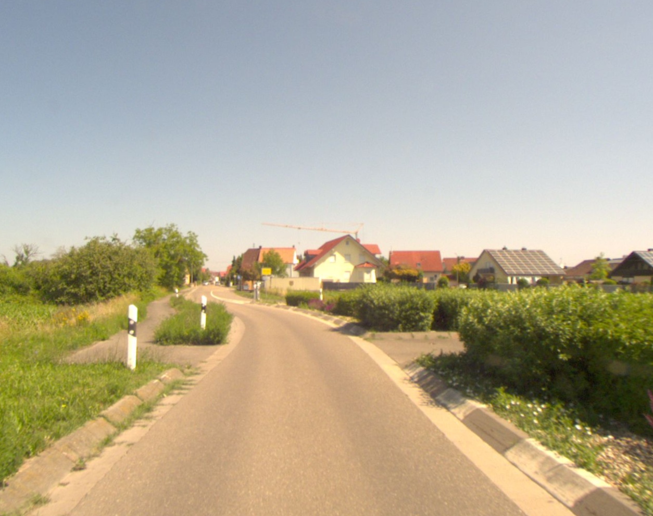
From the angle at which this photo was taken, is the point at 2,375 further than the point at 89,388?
Yes

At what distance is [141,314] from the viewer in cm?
2038

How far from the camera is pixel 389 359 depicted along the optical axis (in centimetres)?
1025

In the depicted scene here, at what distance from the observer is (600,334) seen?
5.43 meters

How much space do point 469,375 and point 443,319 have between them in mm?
7721

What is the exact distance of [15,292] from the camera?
4566 cm

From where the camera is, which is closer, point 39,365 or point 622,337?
point 622,337

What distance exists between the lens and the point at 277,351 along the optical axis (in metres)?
11.4

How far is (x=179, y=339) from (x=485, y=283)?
73.9 metres

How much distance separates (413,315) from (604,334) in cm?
771

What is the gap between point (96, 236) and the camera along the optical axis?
46469 mm

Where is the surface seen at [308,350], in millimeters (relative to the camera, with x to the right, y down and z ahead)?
(-512, 2308, 11681)

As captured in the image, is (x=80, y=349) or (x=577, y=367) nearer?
(x=577, y=367)

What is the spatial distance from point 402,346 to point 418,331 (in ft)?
3.31

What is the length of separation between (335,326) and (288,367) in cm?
861

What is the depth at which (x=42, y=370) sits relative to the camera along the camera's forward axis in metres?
7.48

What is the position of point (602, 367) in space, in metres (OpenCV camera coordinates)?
(2.84, 1.15, 5.19)

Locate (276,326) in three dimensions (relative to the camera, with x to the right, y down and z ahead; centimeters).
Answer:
(-199, 262, 1801)

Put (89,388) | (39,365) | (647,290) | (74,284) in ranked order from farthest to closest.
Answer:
(647,290) > (74,284) > (39,365) > (89,388)

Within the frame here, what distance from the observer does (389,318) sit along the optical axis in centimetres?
1325

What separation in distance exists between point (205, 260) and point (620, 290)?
61483mm

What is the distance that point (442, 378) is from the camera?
7134 mm

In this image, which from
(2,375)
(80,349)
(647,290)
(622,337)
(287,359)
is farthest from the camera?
(647,290)
